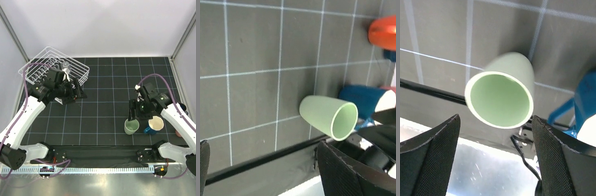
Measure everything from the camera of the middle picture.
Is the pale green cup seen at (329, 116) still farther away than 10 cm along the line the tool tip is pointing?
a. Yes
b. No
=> a. Yes
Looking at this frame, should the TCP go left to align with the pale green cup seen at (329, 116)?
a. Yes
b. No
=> b. No
